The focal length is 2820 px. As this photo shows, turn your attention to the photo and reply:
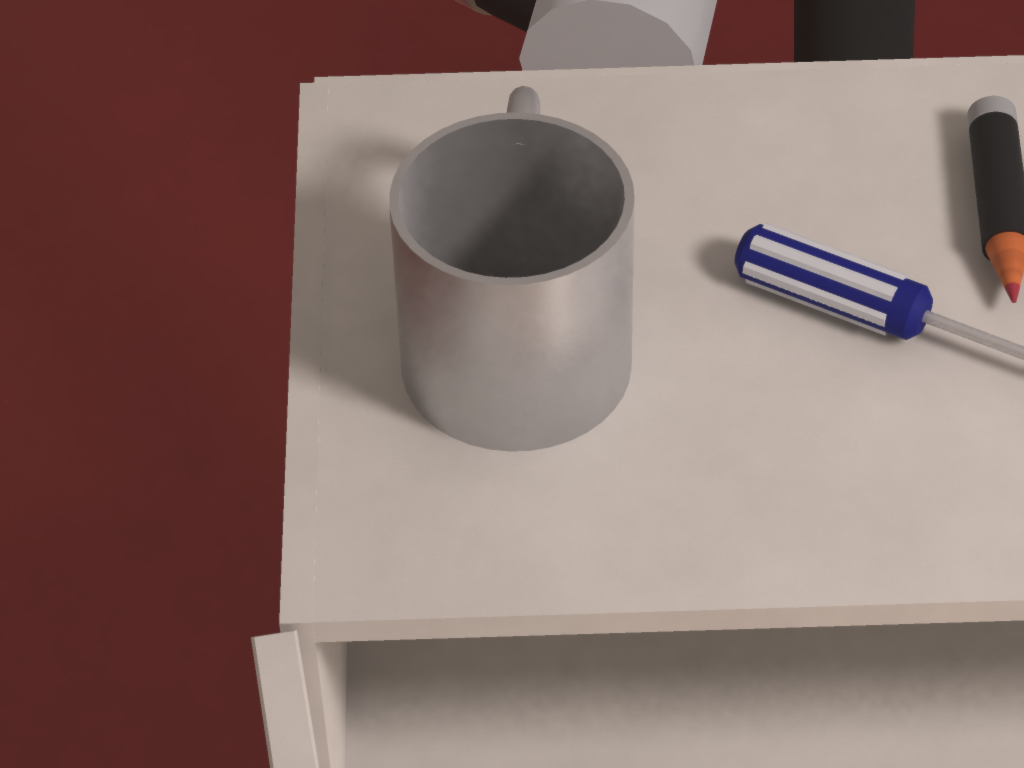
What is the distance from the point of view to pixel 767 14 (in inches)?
126.14

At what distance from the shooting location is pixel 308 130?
99.7cm

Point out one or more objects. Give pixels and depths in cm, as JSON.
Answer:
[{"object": "screwdriver", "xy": [847, 286], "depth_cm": 91.8}, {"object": "marker", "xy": [999, 187], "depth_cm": 94.8}]

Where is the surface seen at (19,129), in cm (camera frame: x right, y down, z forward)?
(-54.2, -28.0, 310.1)

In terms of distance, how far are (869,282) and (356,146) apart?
0.19 metres

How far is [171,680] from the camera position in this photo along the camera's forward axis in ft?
8.54

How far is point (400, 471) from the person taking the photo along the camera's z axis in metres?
0.89

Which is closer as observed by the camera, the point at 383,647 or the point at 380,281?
the point at 380,281

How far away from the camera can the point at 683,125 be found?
99.6 cm

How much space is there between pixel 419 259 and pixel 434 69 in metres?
2.33

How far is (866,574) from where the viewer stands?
86.1 centimetres

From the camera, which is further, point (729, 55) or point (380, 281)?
point (729, 55)

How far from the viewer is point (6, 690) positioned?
2.60 meters

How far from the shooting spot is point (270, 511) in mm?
2734

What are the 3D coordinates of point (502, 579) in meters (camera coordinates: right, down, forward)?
(-0.003, 0.060, 0.863)

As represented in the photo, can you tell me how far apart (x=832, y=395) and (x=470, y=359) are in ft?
0.41

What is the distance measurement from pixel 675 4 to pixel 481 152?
0.37 metres

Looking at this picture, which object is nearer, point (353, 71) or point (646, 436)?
point (646, 436)
